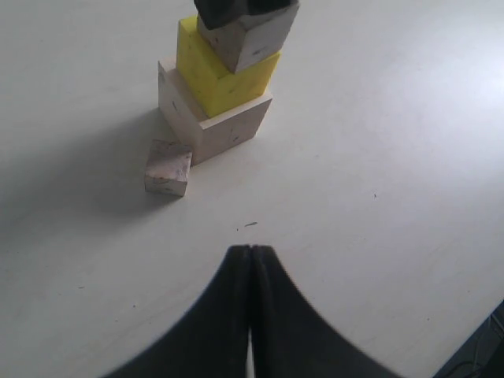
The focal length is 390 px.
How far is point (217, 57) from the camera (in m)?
0.29
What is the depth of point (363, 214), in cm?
42.7
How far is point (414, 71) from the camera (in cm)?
53.1
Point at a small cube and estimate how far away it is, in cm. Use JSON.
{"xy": [168, 161], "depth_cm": 36.1}
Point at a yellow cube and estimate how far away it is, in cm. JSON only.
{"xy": [219, 90], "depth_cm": 31.0}
